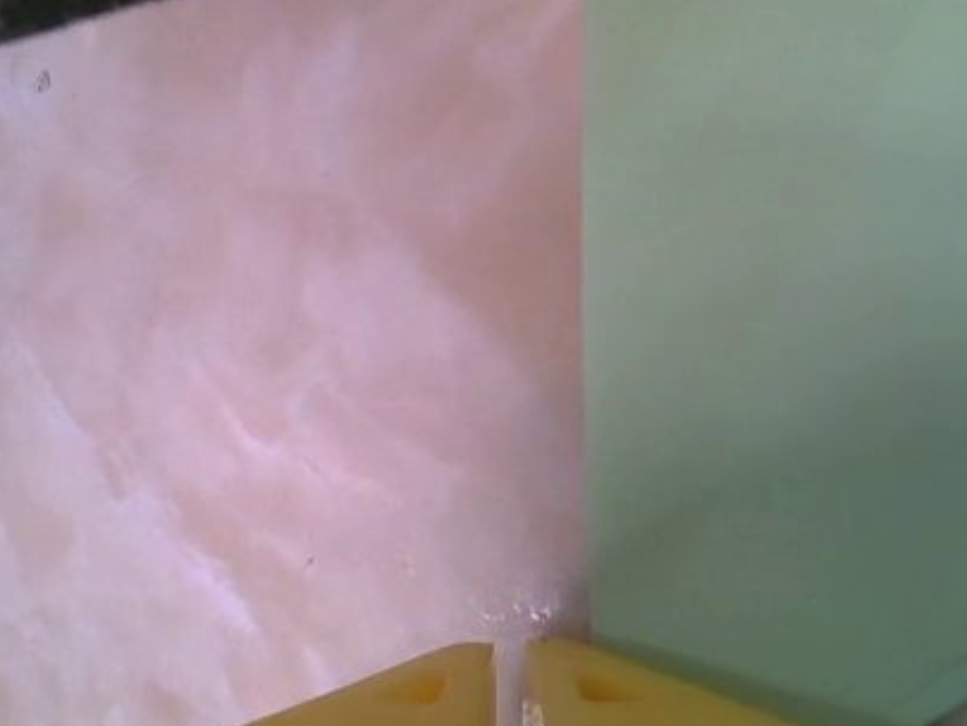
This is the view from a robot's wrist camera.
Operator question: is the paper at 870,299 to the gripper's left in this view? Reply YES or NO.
NO.
